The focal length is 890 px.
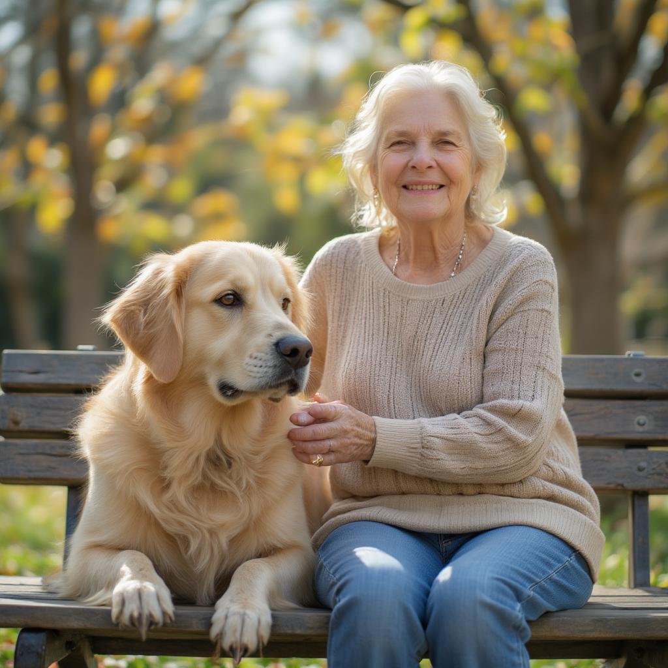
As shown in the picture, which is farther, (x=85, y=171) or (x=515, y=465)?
(x=85, y=171)

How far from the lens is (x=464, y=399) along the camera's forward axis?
2666 mm

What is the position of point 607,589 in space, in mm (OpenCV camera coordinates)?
(917, 858, 2992)

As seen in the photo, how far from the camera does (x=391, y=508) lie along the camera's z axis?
8.55ft

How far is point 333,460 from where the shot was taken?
2516 mm

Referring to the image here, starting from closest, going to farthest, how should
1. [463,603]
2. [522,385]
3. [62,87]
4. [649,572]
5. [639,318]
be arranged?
[463,603] < [522,385] < [649,572] < [62,87] < [639,318]

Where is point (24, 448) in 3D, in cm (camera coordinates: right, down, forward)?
(-110, 41, 318)

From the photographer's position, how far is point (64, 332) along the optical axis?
9328 mm

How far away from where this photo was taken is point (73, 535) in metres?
2.68

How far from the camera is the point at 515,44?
493 cm

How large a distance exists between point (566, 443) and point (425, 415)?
0.46 m

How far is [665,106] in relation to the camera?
16.9 feet

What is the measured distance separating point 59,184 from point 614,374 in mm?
6222

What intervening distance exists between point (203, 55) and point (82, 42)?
5.70ft

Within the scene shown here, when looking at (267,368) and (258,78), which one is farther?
(258,78)

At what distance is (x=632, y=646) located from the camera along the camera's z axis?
250cm

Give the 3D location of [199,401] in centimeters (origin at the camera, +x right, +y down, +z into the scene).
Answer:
(-40, 20, 262)

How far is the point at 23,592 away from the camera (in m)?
2.60

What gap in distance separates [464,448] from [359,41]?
24.4 feet

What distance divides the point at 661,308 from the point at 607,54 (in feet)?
47.5

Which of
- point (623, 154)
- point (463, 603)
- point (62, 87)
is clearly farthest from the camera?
point (62, 87)

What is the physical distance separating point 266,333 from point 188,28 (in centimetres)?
705
